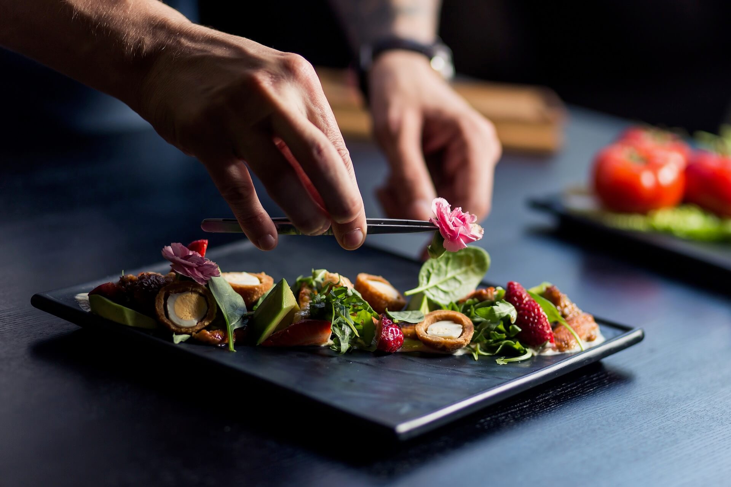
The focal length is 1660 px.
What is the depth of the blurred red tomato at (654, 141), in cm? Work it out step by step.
Edge pixels: (622, 132), (690, 151)
True size ≈ 7.7 cm
Size in pixels = √((690 - 622)² + (151 - 132)²) = 71 px
Depth = focal length × true size / size in pixels = 1660 × 7.7 / 71 = 180.0 cm
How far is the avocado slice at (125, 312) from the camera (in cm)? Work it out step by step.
Edge pixels: (88, 298), (155, 328)
True size ≈ 4.6 cm
Size in pixels = √((155 - 88)² + (328 - 298)²) = 73 px
Depth = focal length × true size / size in pixels = 1660 × 4.6 / 73 = 104.6 cm
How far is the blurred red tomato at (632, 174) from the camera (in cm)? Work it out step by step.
Edge pixels: (591, 178), (685, 178)
True size ≈ 8.6 cm
Size in pixels = 685 - 591 = 94 px
Depth = focal length × true size / size in pixels = 1660 × 8.6 / 94 = 151.9 cm
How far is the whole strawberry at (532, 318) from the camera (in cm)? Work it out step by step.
Edge pixels: (516, 281), (538, 346)
True size ≈ 4.5 cm
Size in pixels = √((538 - 516)² + (346 - 281)²) = 69 px
Depth = focal length × true size / size in pixels = 1660 × 4.5 / 69 = 108.3 cm
